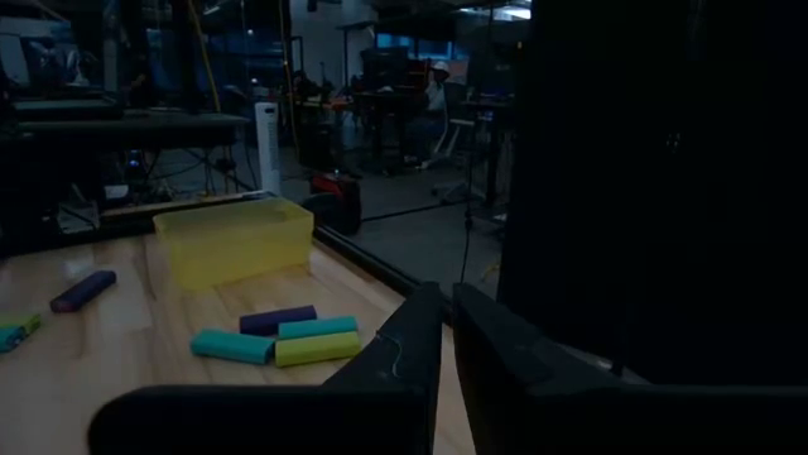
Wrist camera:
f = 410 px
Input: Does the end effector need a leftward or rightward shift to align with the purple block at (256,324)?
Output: left
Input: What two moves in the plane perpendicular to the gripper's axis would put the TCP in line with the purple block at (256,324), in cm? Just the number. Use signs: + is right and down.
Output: (-16.0, 17.3)
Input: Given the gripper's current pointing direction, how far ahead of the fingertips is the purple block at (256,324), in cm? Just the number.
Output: 25.0
